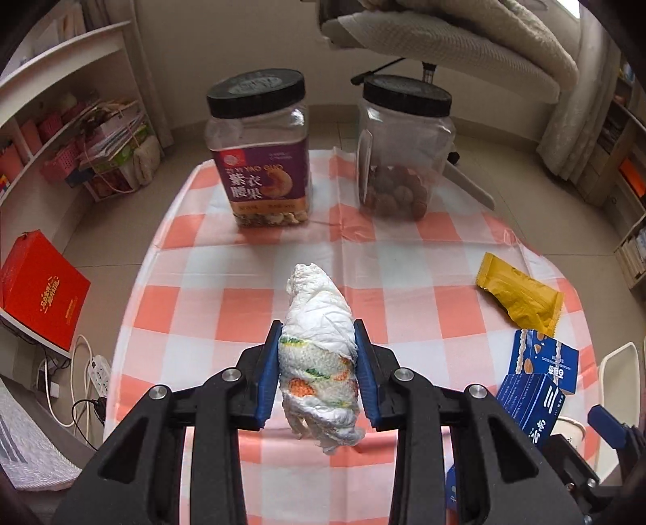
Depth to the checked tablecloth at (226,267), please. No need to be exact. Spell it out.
Twenty-six centimetres.
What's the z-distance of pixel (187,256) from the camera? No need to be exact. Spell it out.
Twenty-seven centimetres.
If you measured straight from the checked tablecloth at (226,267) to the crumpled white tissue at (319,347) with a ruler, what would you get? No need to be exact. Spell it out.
Twenty centimetres.
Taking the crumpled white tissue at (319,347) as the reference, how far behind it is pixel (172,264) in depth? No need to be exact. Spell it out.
Eighteen centimetres.
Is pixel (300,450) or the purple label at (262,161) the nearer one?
Pixel (300,450).
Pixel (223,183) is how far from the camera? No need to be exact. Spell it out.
Twenty-three centimetres.
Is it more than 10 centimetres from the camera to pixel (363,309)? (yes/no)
Yes.
